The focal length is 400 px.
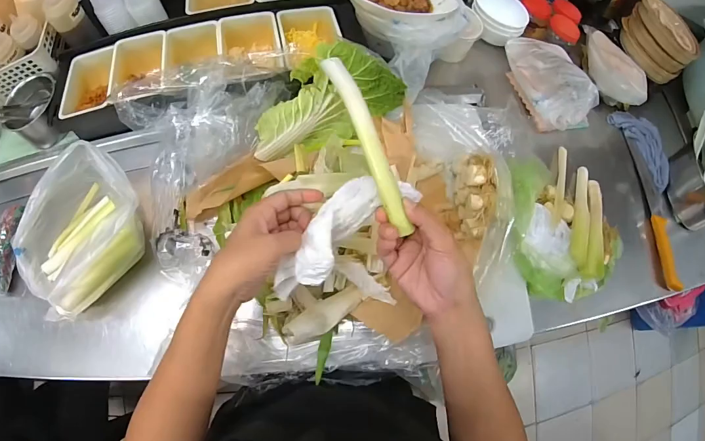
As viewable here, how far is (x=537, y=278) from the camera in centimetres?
51.0

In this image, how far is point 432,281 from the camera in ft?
1.170

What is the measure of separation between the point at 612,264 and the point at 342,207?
471 millimetres

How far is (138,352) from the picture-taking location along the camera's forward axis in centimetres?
45.7

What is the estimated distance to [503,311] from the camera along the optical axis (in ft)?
1.695

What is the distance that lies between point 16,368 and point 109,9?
60.3cm

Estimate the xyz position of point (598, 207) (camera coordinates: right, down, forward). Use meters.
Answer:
(0.411, -0.030, 0.576)

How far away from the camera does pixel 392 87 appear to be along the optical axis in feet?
1.786

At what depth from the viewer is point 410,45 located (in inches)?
20.80

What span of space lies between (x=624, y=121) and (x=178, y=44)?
870mm

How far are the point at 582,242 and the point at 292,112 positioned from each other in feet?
1.511

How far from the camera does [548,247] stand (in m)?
0.536

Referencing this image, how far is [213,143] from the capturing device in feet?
1.624

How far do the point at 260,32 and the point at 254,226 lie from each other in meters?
0.411

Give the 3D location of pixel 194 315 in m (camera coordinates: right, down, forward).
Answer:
(-0.136, 0.082, 0.323)

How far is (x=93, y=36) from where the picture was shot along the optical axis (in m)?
0.528

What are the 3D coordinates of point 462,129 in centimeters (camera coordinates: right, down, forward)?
(16.1, -13.0, 55.3)
